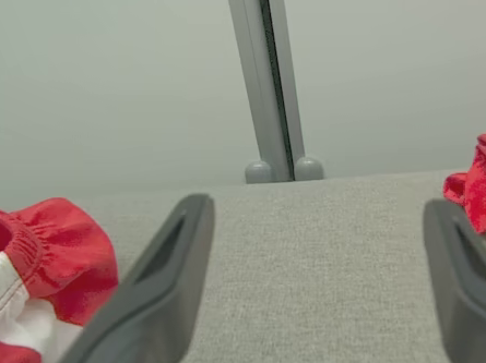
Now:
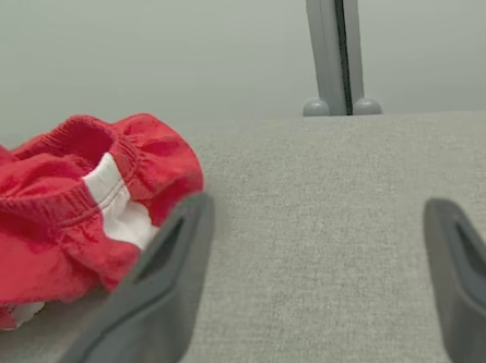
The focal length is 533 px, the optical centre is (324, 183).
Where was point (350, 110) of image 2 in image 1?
[291, 171]
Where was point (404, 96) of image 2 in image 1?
[344, 154]
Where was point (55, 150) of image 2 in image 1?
out of view
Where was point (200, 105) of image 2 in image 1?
[139, 169]
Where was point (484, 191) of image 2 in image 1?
[407, 263]
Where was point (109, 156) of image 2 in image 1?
[4, 255]
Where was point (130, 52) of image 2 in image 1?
[64, 119]
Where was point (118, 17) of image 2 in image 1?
[51, 85]
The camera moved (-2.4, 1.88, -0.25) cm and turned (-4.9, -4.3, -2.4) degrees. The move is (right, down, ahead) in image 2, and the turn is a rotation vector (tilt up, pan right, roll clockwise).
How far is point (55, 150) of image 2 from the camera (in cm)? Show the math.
Match in image 1: out of view, so can't triangulate
Depth by eye: about 29.6 cm
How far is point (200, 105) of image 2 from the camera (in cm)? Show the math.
Match in image 1: (139, 169)
Lens distortion: small
Corrected for the turn = (139, 169) rotated by (4.9, 4.3, 2.4) degrees = (183, 117)
Disparity in x = 183 - 200 = -17 px
Pixels from centre = 183 - 324 = -141 px
Depth = (focal length * move right - pixels from centre * move ahead) / disparity = (533 * (-2.4) - (-141) * (-0.25)) / (-17) = (-1279.2 - 35.25) / (-17) = -1314.45 / (-17) = 77.3 cm
